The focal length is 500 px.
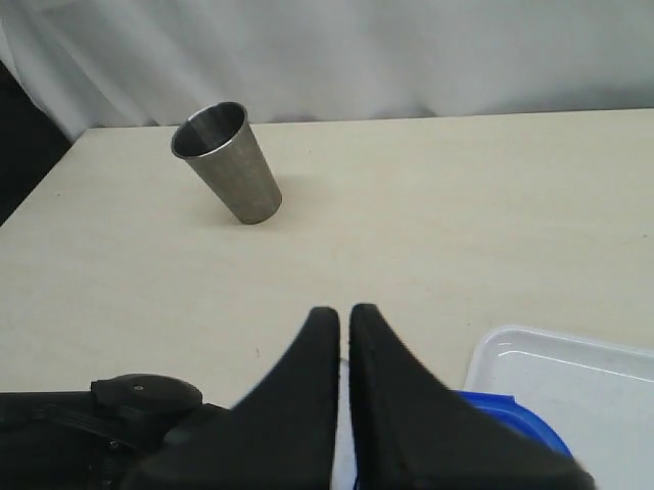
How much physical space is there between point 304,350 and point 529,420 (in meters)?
0.215

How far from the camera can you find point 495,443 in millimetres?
61

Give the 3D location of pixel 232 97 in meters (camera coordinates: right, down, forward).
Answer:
(-0.139, -0.190, 0.754)

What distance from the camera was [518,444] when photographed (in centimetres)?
6.2

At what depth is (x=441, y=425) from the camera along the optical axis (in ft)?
0.220

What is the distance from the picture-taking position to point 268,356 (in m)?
0.433

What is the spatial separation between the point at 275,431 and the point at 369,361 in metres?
0.028

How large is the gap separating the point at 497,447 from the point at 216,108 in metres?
0.569

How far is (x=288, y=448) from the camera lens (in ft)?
0.195

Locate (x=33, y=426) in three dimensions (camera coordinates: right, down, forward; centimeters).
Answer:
(-12.9, 8.9, 22.4)

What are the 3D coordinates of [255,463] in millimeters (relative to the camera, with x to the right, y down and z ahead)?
(-8, 26, 55)

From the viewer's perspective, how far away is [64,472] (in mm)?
220

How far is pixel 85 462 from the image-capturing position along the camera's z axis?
0.735ft

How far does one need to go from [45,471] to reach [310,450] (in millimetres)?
213

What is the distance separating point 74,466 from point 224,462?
20.9 centimetres

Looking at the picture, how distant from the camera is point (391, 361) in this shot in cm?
8.7

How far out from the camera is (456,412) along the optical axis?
7.2 cm
